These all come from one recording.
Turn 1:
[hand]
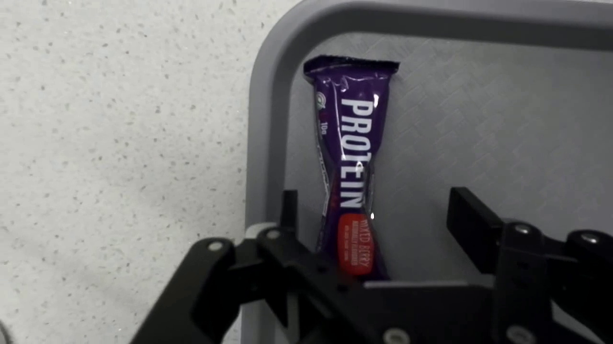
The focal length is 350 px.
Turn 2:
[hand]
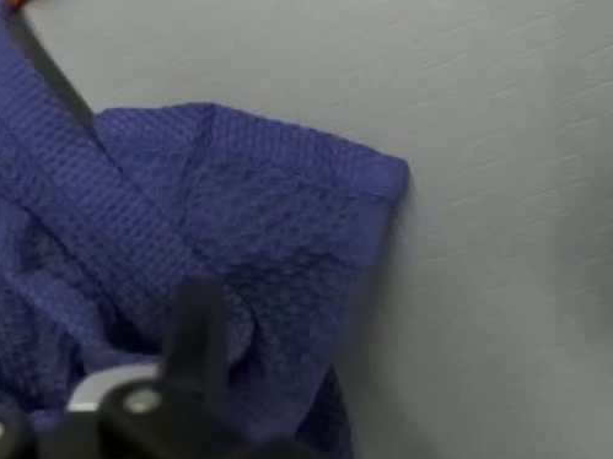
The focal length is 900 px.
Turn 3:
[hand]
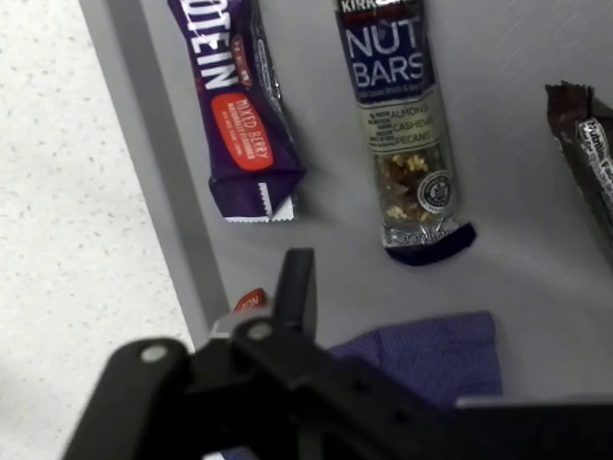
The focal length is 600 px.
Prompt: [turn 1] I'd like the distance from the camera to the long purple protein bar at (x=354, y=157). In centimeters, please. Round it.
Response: ~18 cm

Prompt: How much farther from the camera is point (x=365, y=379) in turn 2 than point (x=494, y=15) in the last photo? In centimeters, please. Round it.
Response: 6 cm

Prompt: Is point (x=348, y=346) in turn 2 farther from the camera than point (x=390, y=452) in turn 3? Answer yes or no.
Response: Yes

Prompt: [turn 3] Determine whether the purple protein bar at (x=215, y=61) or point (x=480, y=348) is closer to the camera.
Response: The purple protein bar at (x=215, y=61)

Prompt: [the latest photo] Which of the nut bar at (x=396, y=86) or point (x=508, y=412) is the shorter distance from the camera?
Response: Point (x=508, y=412)

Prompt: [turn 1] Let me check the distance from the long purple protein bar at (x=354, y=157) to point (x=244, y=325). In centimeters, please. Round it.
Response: ~13 cm

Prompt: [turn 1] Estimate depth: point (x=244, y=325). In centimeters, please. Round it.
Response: ~22 cm

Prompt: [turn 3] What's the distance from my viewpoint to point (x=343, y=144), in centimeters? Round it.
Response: ~28 cm

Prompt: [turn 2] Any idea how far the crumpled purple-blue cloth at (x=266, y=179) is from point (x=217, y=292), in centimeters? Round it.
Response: ~12 cm

